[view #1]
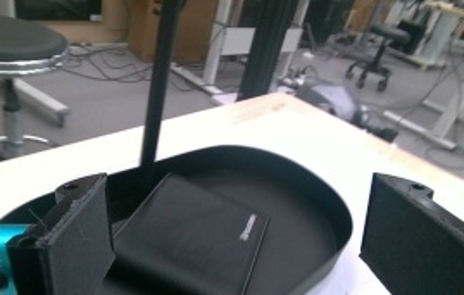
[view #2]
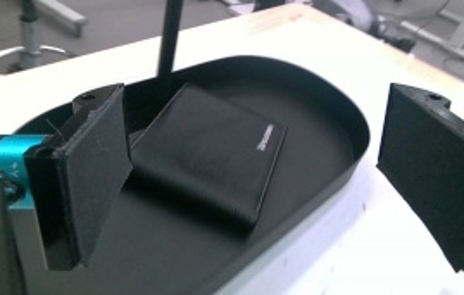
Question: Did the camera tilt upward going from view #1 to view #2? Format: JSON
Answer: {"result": "no"}

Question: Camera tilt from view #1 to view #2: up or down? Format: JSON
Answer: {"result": "down"}

